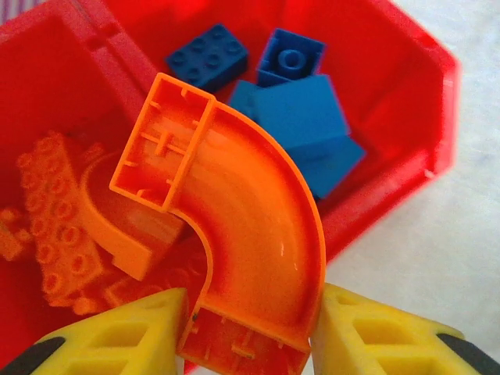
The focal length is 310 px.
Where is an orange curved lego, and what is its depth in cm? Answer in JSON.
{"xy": [136, 233], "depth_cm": 14.0}
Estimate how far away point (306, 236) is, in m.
0.080
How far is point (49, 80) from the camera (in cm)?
16.2
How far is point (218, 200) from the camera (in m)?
0.078
